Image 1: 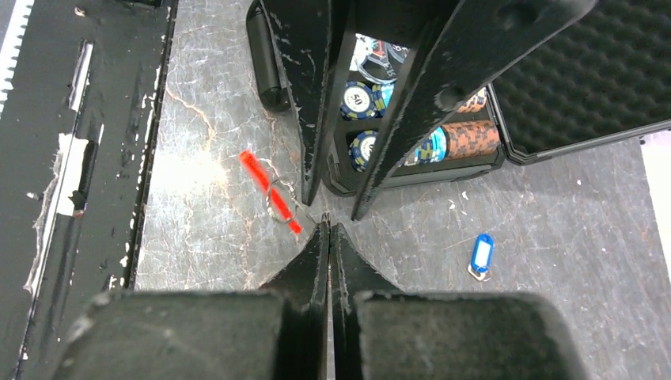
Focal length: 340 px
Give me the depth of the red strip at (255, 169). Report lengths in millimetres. 349 mm
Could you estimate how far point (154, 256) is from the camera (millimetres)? 304 mm
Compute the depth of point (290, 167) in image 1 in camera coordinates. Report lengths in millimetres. 361 mm
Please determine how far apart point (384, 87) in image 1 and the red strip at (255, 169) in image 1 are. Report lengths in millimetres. 156 mm
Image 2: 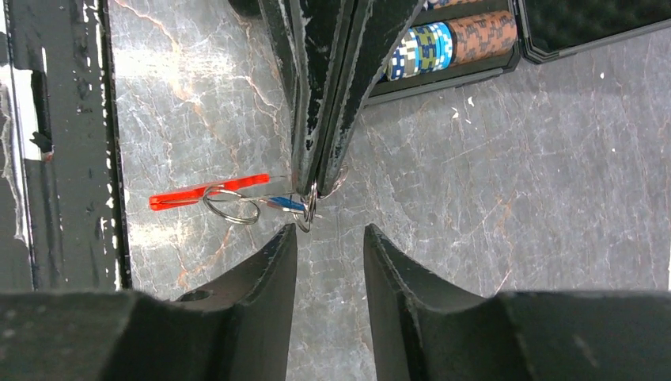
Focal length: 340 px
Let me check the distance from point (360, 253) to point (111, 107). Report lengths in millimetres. 261 mm
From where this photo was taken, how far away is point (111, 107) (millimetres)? 282 mm
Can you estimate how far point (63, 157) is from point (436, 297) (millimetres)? 317 mm
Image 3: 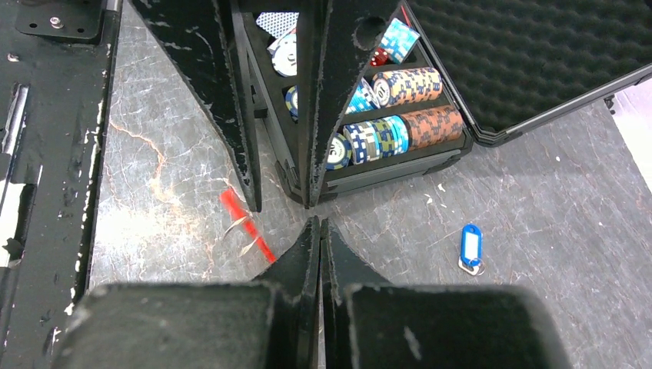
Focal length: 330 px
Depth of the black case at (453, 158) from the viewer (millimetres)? 357 mm
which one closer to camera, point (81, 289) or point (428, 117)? Point (81, 289)
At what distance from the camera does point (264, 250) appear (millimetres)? 310 mm
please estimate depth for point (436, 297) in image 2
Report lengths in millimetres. 74 mm
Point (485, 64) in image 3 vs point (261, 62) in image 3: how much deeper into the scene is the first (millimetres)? 66 mm
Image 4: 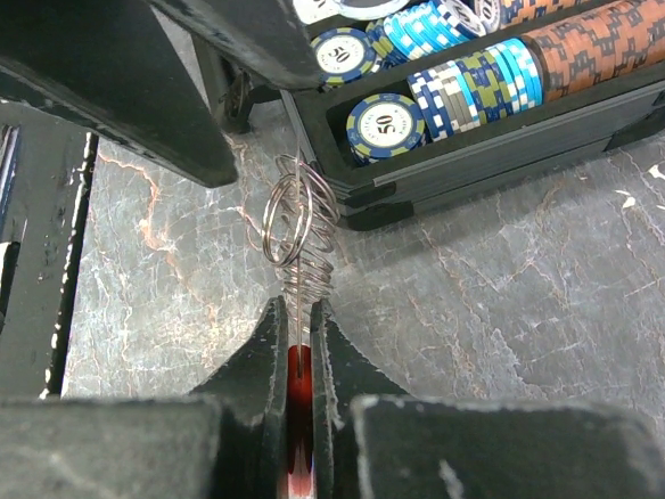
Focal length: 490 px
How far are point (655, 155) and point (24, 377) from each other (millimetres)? 387 mm
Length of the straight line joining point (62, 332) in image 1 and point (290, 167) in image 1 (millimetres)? 237 mm
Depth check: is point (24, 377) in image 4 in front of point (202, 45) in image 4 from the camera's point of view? Yes
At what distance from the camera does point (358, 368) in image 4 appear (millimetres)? 92 mm
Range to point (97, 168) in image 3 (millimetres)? 300 mm
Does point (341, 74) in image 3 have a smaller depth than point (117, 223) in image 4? Yes
